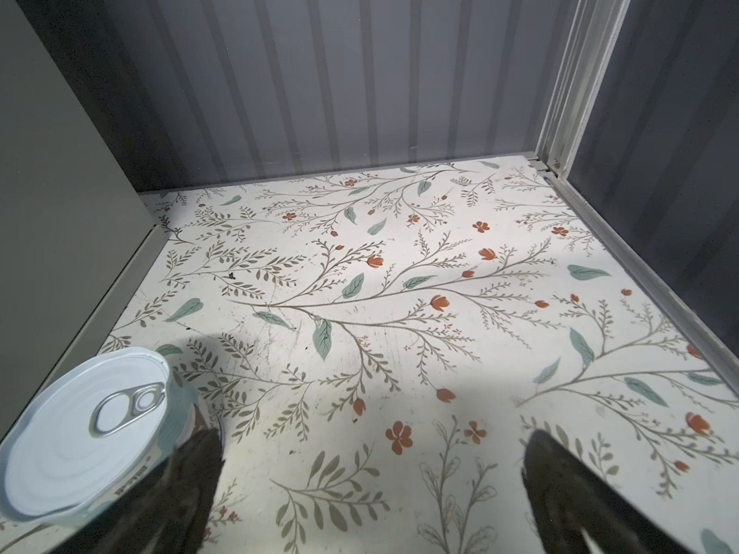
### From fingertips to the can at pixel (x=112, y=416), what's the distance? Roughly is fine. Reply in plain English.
approx 5 inches

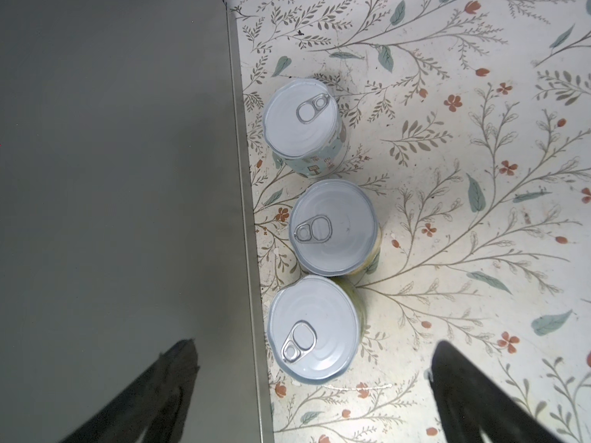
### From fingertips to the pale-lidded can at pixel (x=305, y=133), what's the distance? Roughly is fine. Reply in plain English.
approx 7 inches

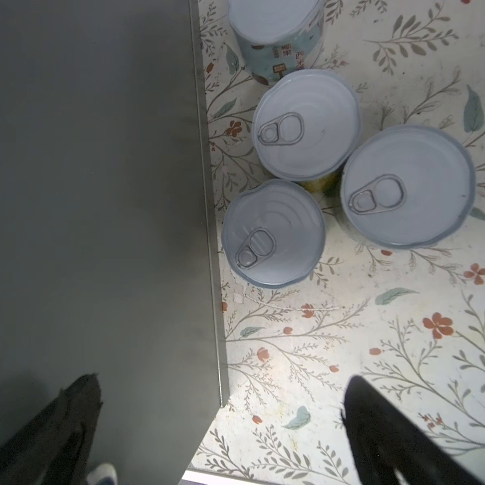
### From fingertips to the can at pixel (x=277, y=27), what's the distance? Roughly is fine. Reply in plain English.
approx 9 inches

